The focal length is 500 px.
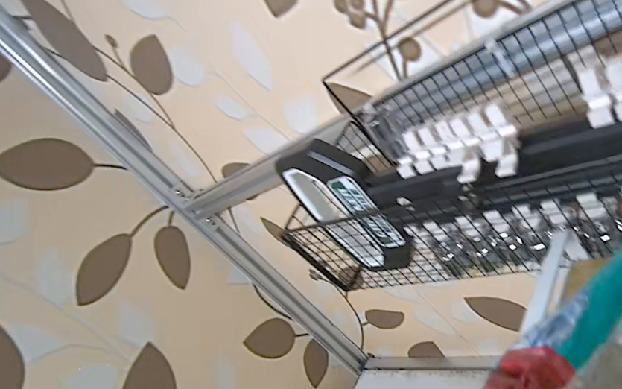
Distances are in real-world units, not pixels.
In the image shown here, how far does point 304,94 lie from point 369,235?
0.771ft

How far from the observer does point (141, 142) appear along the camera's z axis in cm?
90.5

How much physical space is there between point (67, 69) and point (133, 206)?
0.650 feet

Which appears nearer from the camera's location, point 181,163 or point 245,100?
point 245,100

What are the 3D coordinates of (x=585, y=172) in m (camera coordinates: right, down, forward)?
(0.150, -0.013, 0.249)

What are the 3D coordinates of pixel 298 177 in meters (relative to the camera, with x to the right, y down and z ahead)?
(-0.004, -0.011, 0.417)

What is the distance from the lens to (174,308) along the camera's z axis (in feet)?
2.957

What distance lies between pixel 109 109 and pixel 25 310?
293mm

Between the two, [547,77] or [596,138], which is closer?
[596,138]

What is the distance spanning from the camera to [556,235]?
259 mm

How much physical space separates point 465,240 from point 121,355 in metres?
0.659

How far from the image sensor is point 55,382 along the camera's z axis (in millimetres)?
800

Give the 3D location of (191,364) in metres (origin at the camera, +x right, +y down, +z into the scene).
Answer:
(-0.182, 0.266, 0.893)

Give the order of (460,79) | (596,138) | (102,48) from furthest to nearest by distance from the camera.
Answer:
(102,48)
(460,79)
(596,138)

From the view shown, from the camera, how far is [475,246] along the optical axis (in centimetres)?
34.7

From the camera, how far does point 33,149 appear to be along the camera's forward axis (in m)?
0.862

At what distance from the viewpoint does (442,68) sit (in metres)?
0.431

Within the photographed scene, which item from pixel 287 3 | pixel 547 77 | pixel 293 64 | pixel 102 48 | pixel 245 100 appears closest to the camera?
pixel 547 77

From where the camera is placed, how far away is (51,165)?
0.867m

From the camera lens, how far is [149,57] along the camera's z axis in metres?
0.736

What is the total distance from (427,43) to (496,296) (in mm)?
349

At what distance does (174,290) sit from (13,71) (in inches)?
14.04
